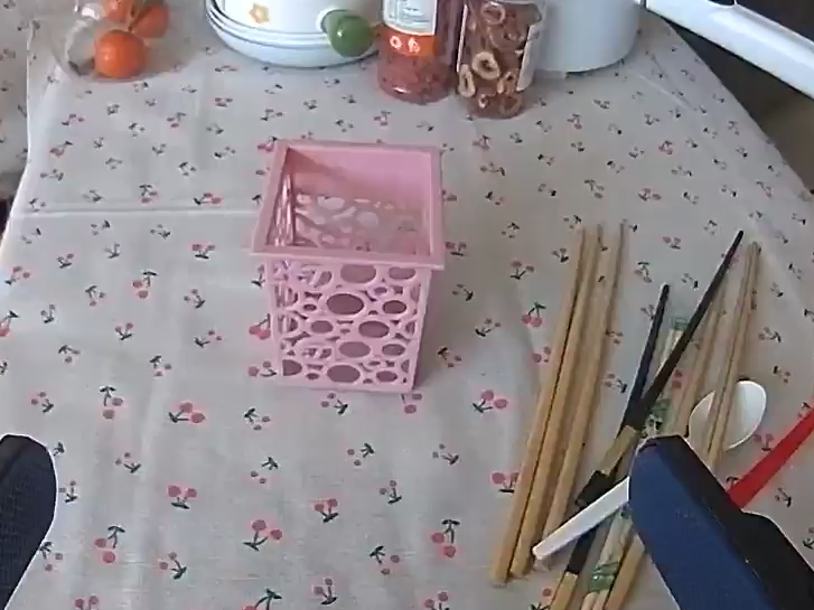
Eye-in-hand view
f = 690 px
(1) Do you know how wide the pink basket is? [m]
Solution: 0.071
(2) How long is the pink basket? [m]
Solution: 0.119
(3) I'm wondering how far the pink basket @ (x=352, y=219) is from the long handle @ (x=805, y=427). [m]
Solution: 0.282
(4) What's the distance to the pink basket from the camera position? [m]
Solution: 0.352
(5) From this vantage point, how far off is the long handle @ (x=805, y=427)? [m]
Solution: 0.315
